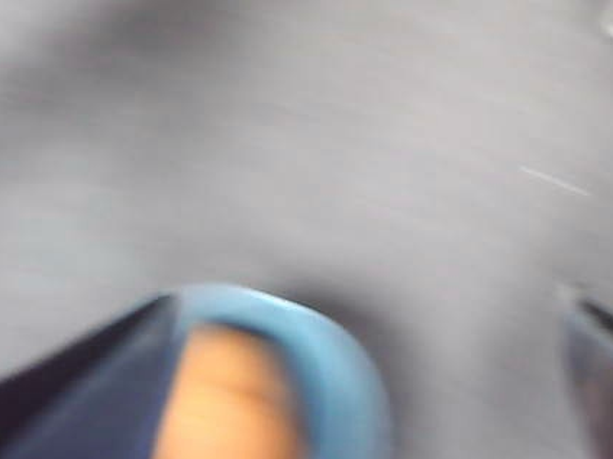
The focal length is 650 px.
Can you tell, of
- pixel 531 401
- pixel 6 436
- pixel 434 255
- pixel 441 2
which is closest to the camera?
pixel 6 436

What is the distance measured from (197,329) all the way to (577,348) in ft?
0.671

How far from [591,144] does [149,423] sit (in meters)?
0.304

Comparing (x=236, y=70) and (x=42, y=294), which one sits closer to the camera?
(x=42, y=294)

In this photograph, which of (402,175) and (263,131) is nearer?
(402,175)

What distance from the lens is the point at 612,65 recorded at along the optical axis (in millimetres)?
360

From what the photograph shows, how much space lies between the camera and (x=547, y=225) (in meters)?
0.338

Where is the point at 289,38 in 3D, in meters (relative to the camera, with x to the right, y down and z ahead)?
(-0.011, -0.119, 0.403)

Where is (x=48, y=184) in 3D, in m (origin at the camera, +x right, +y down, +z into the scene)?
(-0.147, -0.027, 0.394)

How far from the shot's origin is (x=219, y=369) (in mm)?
279

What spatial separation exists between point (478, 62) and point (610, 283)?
0.147 m

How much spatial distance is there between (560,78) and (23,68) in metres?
0.329

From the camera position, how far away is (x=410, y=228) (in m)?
0.350

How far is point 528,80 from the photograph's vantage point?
0.366 metres

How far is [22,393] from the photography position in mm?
94

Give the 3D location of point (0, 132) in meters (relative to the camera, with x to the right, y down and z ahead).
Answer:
(-0.181, -0.059, 0.412)

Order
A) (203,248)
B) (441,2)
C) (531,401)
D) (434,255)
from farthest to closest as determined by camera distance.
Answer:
(441,2), (203,248), (434,255), (531,401)

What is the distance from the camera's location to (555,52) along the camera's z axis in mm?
369

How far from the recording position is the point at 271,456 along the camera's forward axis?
10.80 inches

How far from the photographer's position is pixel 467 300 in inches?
13.10

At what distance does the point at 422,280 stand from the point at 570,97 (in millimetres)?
137

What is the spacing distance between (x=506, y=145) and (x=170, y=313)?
27.7 cm

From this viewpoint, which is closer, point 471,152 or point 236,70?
point 471,152
